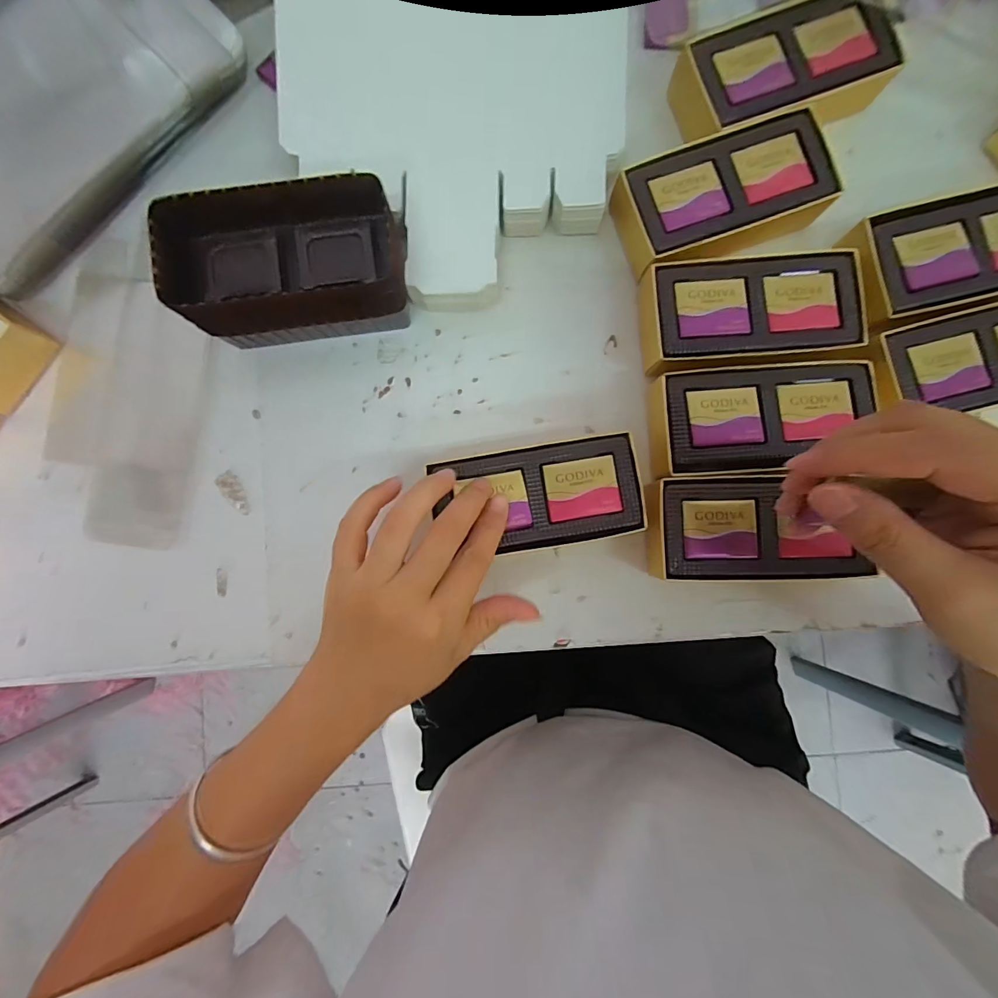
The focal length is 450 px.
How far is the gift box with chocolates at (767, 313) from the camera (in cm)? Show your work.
Edges: (640, 322), (862, 294)
Real size ≈ 13.1 cm
Size in pixels = √((862 − 640)² + (322 − 294)²) = 224 px
Depth = focal length × real size ÷ size in pixels = 450 × 13.1 ÷ 224 = 26.3 cm
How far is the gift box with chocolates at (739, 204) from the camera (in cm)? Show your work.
Edges: (618, 235), (833, 159)
Real size ≈ 13.5 cm
Size in pixels = √((833 − 618)² + (235 − 159)²) = 228 px
Depth = focal length × real size ÷ size in pixels = 450 × 13.5 ÷ 228 = 26.6 cm
